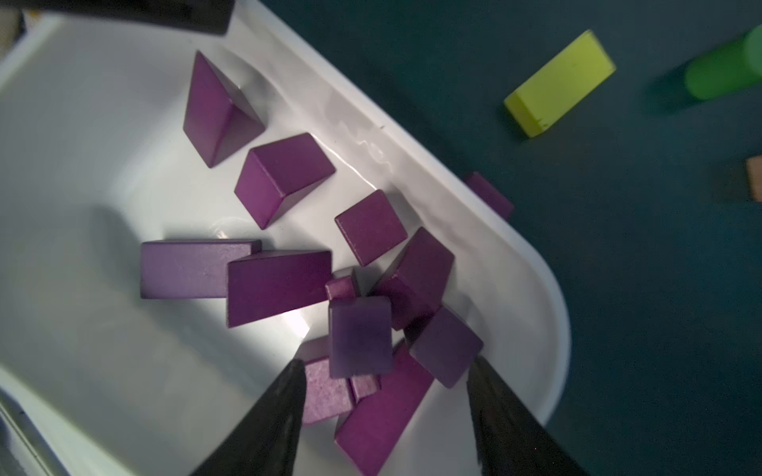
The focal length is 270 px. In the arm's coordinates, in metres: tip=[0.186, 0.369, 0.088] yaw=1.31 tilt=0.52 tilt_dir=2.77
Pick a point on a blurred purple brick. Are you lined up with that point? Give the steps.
Blurred purple brick: pixel (360, 336)
Spot straight below the gripper: (377, 344)
Error right in the picture ≈ -0.008 m
Error up in the picture ≈ 0.004 m
Picture right, in the arm's axes = (cos(yaw), sin(yaw)) = (cos(1.31), sin(1.31)) = (0.258, 0.966)
Picture up, in the arm's axes = (-sin(yaw), cos(yaw)) = (-0.966, 0.258)
Move = error right * picture right + error up * picture up = -0.008 * (0.258, 0.966) + 0.004 * (-0.966, 0.258) = (-0.006, -0.007) m
Target = tip + move = (0.186, 0.369) + (-0.006, -0.007) = (0.180, 0.362) m
Length of the move = sqrt((-0.006)^2 + (-0.007)^2) = 0.009 m
Lined up (within 0.02 m)? 0.009 < 0.02, so yes
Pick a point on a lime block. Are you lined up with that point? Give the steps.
Lime block: pixel (560, 82)
Spot straight below the gripper: (377, 344)
Error right in the picture ≈ 0.113 m
Error up in the picture ≈ 0.139 m
Picture right, in the arm's axes = (cos(yaw), sin(yaw)) = (cos(1.31), sin(1.31)) = (0.258, 0.966)
Picture up, in the arm's axes = (-sin(yaw), cos(yaw)) = (-0.966, 0.258)
Move = error right * picture right + error up * picture up = 0.113 * (0.258, 0.966) + 0.139 * (-0.966, 0.258) = (-0.105, 0.145) m
Target = tip + move = (0.186, 0.369) + (-0.105, 0.145) = (0.081, 0.514) m
Length of the move = sqrt((-0.105)^2 + 0.145^2) = 0.179 m
Lined up (within 0.02 m)? 0.179 >= 0.02, so no
